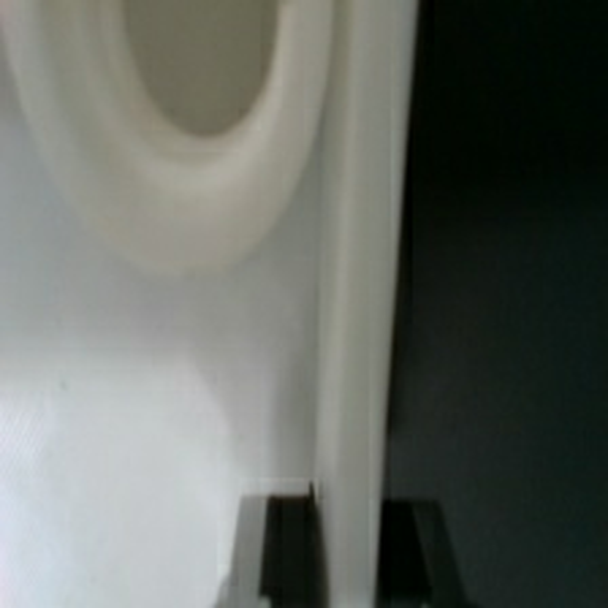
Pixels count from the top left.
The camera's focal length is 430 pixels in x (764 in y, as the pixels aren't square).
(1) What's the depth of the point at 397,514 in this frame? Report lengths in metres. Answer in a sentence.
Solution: That's 0.073 meters.
